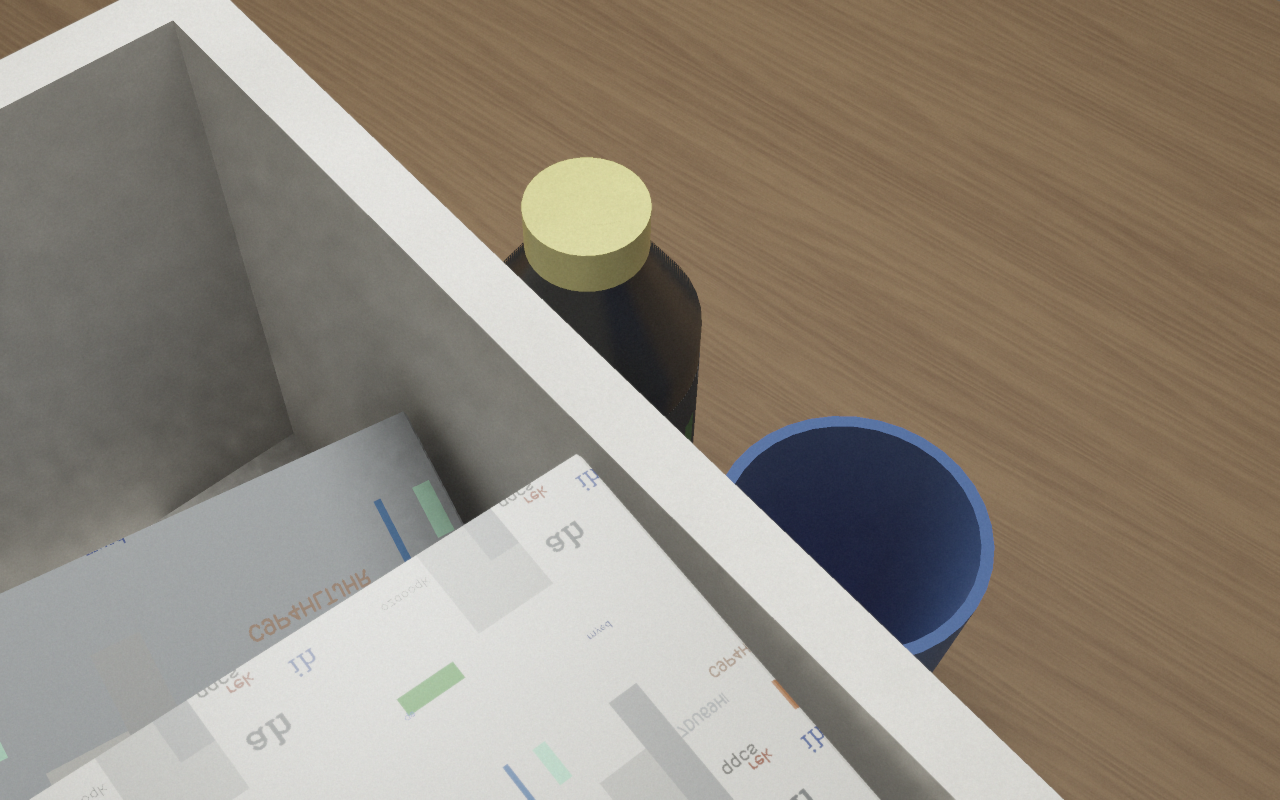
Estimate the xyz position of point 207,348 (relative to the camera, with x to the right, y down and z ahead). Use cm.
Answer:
(-11.8, -1.4, 44.4)

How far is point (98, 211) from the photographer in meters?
0.383

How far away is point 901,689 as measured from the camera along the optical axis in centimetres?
27.2

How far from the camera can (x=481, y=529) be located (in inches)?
11.08

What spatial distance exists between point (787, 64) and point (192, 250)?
0.263 m

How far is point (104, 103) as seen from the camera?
1.192 feet

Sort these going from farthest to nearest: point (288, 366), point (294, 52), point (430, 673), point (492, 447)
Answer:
point (294, 52)
point (288, 366)
point (492, 447)
point (430, 673)

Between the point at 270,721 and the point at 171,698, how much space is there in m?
0.081

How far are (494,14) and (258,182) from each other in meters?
0.252

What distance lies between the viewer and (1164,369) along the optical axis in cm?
52.1

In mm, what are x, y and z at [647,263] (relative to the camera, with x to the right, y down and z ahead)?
(2, -33, 387)

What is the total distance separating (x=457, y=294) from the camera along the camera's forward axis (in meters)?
0.318

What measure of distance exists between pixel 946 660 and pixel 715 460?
0.092m

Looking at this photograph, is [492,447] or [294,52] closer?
[492,447]

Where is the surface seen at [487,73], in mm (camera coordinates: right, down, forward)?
(-56, -119, 592)

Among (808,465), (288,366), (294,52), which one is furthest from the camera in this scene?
(294,52)

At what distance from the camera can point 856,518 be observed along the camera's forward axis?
42.1 centimetres

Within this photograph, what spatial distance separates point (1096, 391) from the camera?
51.6cm

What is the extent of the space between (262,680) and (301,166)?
0.129m

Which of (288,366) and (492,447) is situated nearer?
(492,447)

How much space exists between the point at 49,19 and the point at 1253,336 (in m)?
0.444

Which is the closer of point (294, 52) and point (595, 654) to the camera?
point (595, 654)

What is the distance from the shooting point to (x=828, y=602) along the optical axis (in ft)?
0.923
